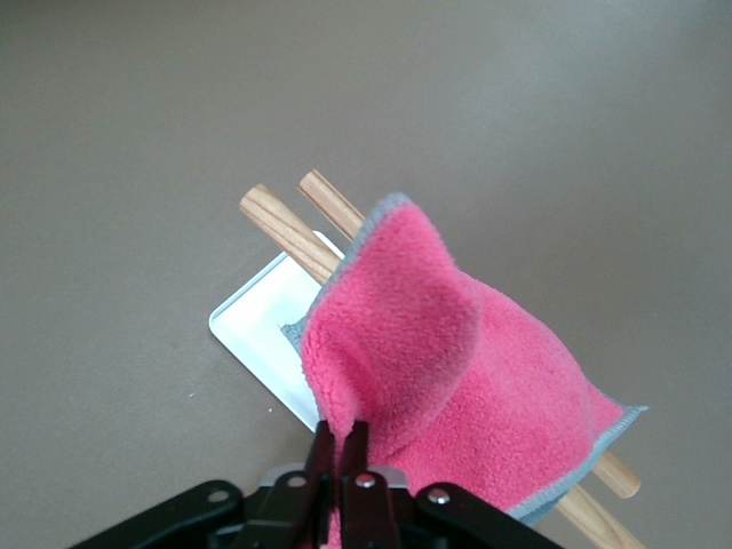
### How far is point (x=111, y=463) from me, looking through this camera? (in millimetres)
251 mm from the camera.

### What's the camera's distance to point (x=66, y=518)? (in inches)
It's about 9.3 in away.

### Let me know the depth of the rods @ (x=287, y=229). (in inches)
That's 7.3 in.

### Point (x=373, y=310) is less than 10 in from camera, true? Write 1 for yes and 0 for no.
1

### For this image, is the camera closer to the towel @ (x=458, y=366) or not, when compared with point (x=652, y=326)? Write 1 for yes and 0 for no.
1

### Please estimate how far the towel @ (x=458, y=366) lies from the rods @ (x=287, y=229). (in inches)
The distance is about 3.5 in.

